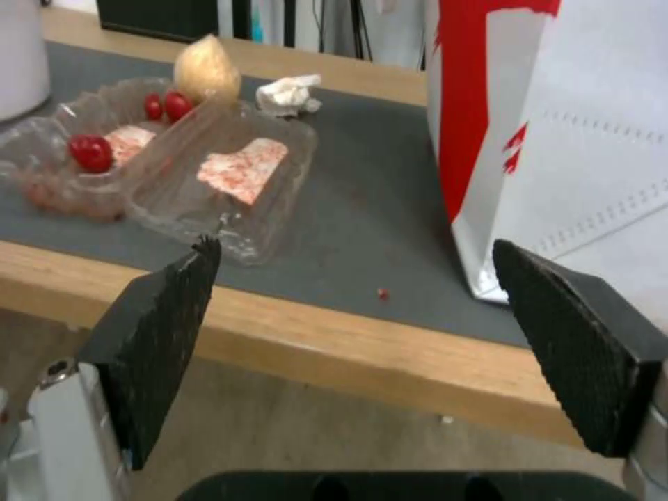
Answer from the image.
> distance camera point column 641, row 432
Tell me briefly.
It's roughly 72 millimeters from the lens.
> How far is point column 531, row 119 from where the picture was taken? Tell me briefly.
Close to 183 millimeters.
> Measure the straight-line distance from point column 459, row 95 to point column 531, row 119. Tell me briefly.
Roughly 62 millimeters.
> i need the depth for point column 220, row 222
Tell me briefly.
Around 252 millimeters.
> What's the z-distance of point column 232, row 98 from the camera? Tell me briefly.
That's 433 millimeters.
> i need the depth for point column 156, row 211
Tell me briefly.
Its depth is about 254 millimeters.
